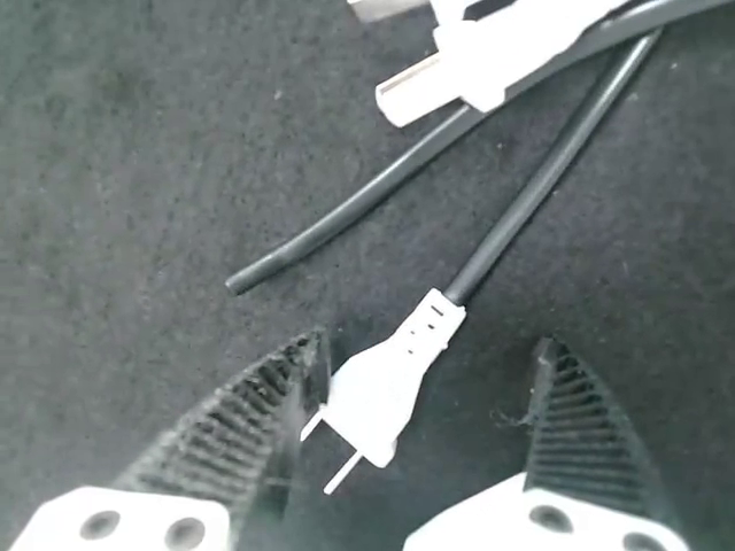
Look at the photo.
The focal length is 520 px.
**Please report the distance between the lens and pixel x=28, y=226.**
0.121 m

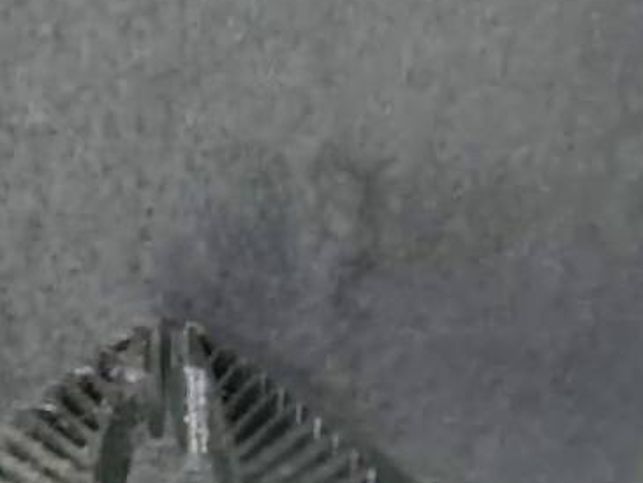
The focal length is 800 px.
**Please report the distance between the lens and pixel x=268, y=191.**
0.117 m

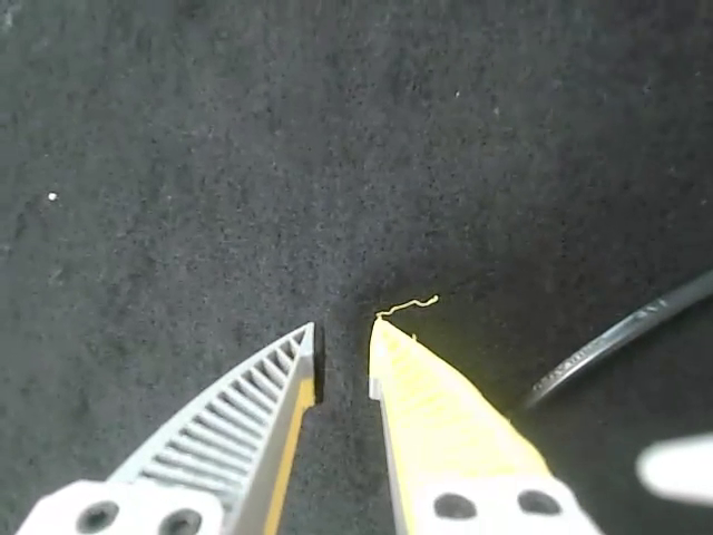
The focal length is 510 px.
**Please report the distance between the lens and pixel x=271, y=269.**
0.134 m

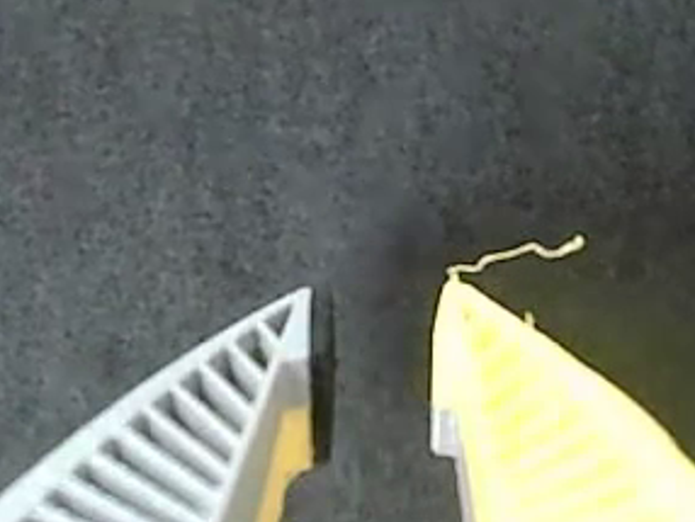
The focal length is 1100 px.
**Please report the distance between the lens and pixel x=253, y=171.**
0.132 m

